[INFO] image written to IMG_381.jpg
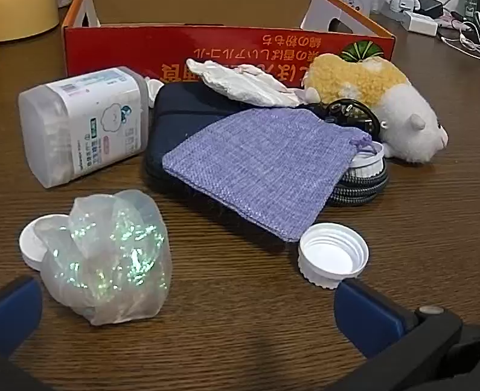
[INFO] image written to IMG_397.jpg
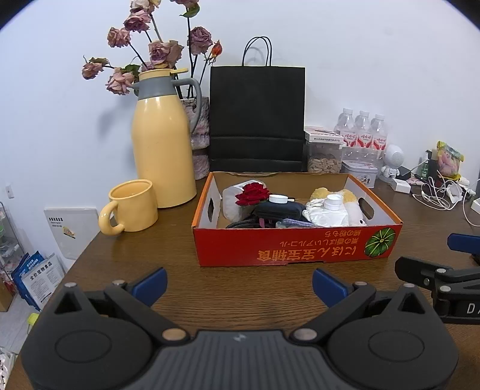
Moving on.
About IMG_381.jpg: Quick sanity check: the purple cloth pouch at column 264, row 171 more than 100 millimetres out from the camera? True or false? True.
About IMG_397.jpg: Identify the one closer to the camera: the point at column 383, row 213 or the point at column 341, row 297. The point at column 341, row 297.
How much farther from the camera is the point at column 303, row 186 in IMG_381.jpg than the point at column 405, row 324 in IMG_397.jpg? 234 millimetres.
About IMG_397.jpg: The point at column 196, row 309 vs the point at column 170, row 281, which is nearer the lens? The point at column 196, row 309.
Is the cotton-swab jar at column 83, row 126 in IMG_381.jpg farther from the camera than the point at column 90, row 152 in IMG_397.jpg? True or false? False.
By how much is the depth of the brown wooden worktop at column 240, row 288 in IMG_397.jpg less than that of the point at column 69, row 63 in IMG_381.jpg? 80 millimetres.
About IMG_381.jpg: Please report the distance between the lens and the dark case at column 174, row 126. 319 millimetres.
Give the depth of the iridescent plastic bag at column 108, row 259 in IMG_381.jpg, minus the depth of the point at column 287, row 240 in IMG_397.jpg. -114 millimetres.
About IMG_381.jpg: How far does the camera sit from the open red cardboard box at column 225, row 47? 395 millimetres.
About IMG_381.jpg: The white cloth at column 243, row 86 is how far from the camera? 341 millimetres.
